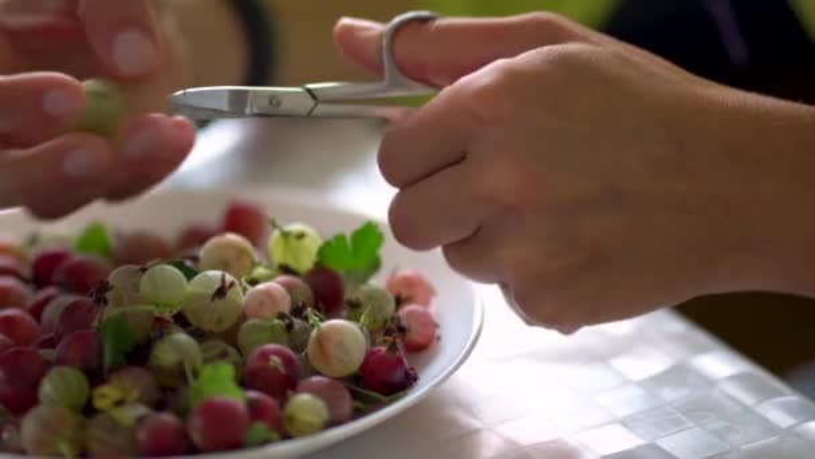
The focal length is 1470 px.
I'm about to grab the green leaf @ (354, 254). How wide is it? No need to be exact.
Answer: The green leaf @ (354, 254) is roughly 2 centimeters across.
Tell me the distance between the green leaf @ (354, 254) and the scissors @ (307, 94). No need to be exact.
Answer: Measured point to point, the green leaf @ (354, 254) and the scissors @ (307, 94) are 5 centimeters apart.
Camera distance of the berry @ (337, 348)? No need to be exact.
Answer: The z-distance from the camera to the berry @ (337, 348) is 38 centimeters.
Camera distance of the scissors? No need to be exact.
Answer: The range from the camera to the scissors is 42 centimeters.
